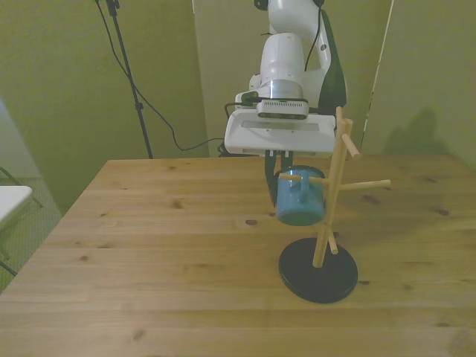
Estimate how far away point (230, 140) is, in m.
0.526
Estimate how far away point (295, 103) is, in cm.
52.2
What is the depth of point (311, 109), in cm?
55.1
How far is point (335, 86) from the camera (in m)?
0.611
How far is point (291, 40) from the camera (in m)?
0.560
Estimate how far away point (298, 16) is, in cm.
66.7
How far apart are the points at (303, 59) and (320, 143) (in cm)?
17.8
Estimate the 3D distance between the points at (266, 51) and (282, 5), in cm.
18.7
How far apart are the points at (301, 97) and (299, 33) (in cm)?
24.4
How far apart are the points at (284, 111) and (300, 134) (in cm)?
5.1
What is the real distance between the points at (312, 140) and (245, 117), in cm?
12.7
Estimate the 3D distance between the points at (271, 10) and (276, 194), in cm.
46.3
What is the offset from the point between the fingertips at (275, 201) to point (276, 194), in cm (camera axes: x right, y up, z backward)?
0.0, 1.3, 0.7
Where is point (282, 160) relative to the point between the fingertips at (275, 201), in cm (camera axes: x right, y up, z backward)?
1.3, 7.3, -1.1
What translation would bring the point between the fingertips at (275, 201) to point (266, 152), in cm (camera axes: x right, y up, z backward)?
-1.4, 8.8, -1.7
